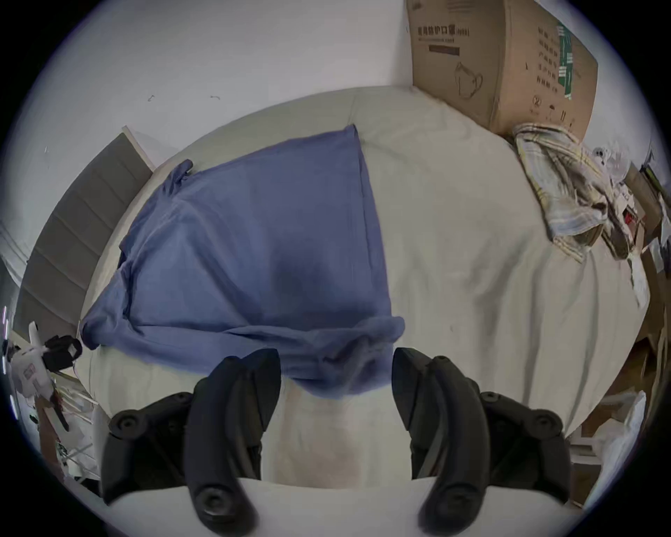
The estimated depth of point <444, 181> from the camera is 9 inches.
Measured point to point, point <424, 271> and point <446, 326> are 2 inches apart.
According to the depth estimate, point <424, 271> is 7 inches from the camera.
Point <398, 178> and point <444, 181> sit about 3 inches from each other.
